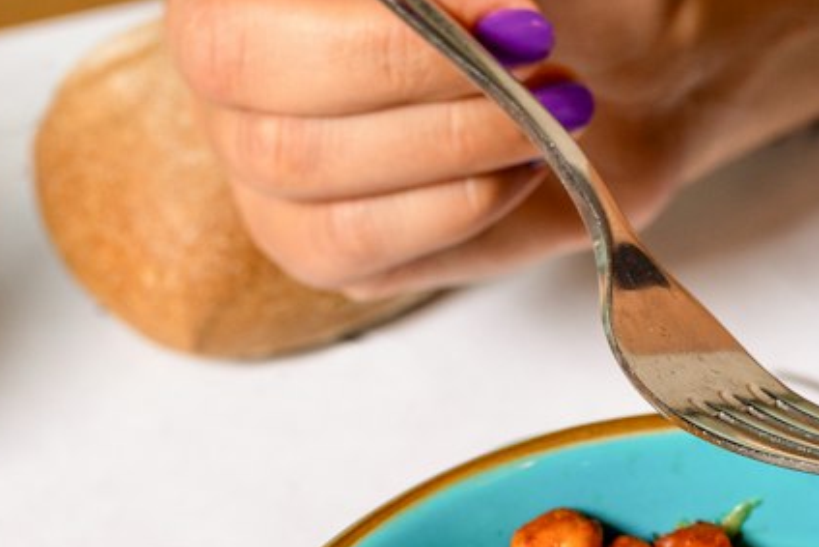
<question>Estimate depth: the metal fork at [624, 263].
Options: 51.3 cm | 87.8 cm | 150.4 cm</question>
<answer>51.3 cm</answer>
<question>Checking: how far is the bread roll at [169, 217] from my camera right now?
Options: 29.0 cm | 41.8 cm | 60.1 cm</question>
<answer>60.1 cm</answer>
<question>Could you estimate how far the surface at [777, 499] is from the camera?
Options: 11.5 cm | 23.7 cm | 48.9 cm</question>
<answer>48.9 cm</answer>
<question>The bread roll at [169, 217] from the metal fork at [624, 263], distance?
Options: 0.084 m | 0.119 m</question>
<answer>0.119 m</answer>
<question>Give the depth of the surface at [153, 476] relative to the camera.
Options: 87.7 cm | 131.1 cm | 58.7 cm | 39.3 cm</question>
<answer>58.7 cm</answer>
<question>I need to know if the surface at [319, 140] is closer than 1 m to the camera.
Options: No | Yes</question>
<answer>Yes</answer>
